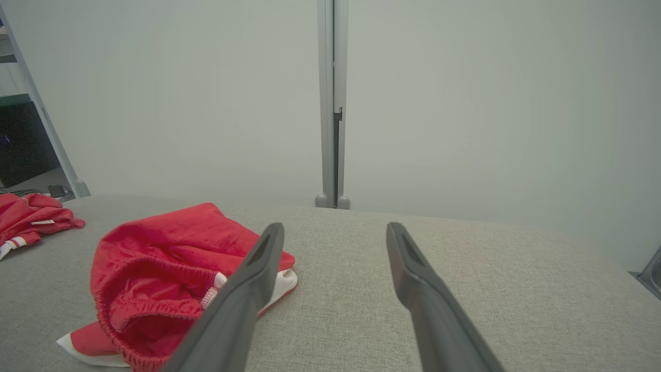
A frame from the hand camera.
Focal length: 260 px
Distance of the spot at (437, 301) from camera < 10 centimetres? (yes/no)
=> Yes
Am I right that the spot at (606, 18) is closer to the camera than the shorts at (170, 268), or not? (yes/no)
=> No
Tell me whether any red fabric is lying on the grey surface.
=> Yes, there is.
How far from the camera would you say the spot at (221, 160) is, in centimeters? A rough figure will do. Reply in plain English.
=> I'd estimate 82 centimetres.
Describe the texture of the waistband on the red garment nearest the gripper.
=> Gathered and ribbed, like elastic
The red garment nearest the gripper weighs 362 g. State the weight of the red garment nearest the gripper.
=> The red garment nearest the gripper weighs 362 g.
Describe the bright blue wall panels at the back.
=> The wall panels at the back are not bright blue; they are a pale whitish grey.
